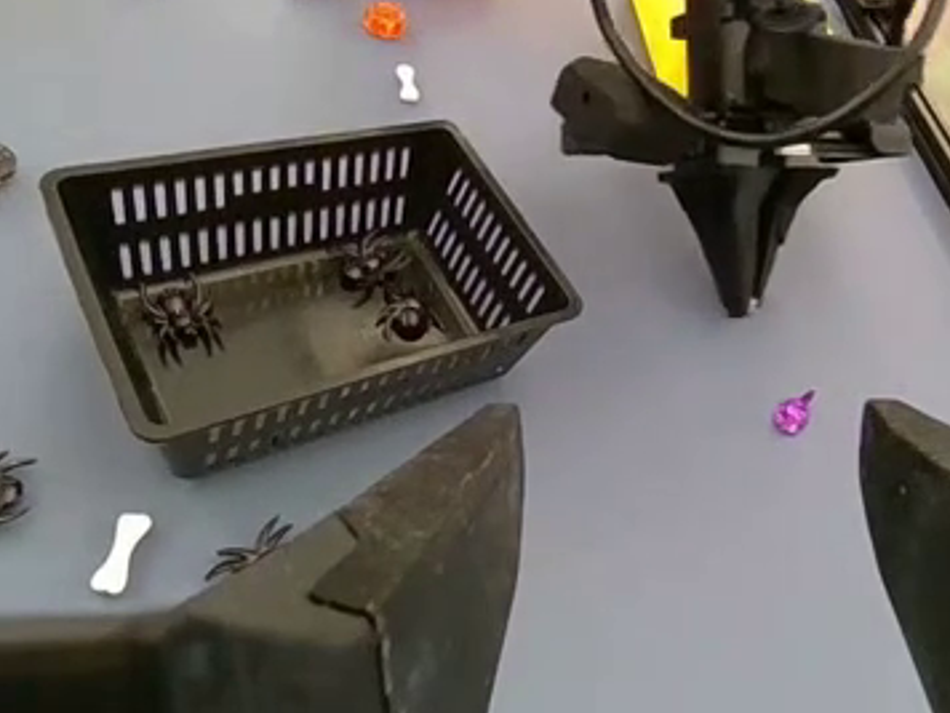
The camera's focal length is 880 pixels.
Does the white bone miss out on being the less distant of it and the purple trinket from the lens?
no
Shifting the purple trinket which way, right or left in the camera view, would widen the horizontal gap between it and the white bone?
right
Seen from the wrist camera, if a straight sideways move brings the gripper against the purple trinket, which side of the purple trinket, right or left, stays untouched?
right
To slide the white bone toward the centre of the photo, which side of it should you push on, left or right?
left
If the camera's view of one object were obstructed by the other after lining them up, which would be doing the obstructing, the purple trinket or the white bone?
the white bone
Which half of the photo could you skip when looking for the part of the black basket near (308, 281), right or left?
right
